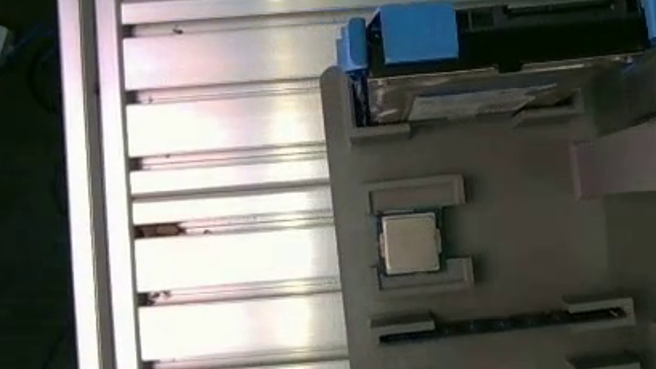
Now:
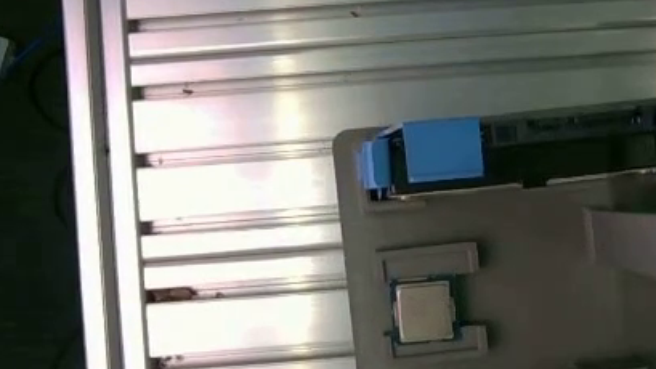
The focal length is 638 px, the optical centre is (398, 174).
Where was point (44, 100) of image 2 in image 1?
[42, 88]
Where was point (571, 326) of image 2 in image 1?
[558, 261]
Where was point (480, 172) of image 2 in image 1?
[455, 53]
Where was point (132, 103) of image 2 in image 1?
[122, 41]
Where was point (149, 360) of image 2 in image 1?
[137, 295]
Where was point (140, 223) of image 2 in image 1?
[129, 159]
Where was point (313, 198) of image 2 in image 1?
[300, 134]
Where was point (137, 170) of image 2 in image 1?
[126, 107]
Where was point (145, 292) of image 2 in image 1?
[133, 228]
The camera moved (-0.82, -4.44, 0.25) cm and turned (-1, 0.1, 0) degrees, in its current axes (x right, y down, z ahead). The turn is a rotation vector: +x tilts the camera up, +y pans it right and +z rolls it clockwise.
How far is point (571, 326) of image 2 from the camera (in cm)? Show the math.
Match in image 1: (558, 261)
Lens distortion: small
With the camera's turn undone = (558, 261) rotated by (1, -0.1, 0) degrees = (556, 250)
Disparity in y = 250 - 326 = -76 px
Pixels from centre = 250 - 174 = 76 px
Depth = (focal length × move down - pixels from centre × move ahead) / disparity = (638 × (-4.44) - 76 × 0.25) / (-76) = (-2832.72 - 19) / (-76) = -2851.72 / (-76) = 37.5 cm
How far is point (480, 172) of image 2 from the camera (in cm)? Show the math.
Match in image 1: (455, 53)
Lens distortion: small
With the camera's turn undone = (455, 53) rotated by (1, -0.1, 0) degrees = (454, 41)
Disparity in y = 41 - 172 = -131 px
Pixels from centre = 41 - 174 = -133 px
Depth = (focal length × move down - pixels from centre × move ahead) / disparity = (638 × (-4.44) - (-133) × 0.25) / (-131) = (-2832.72 - (-33.25)) / (-131) = -2799.47 / (-131) = 21.4 cm
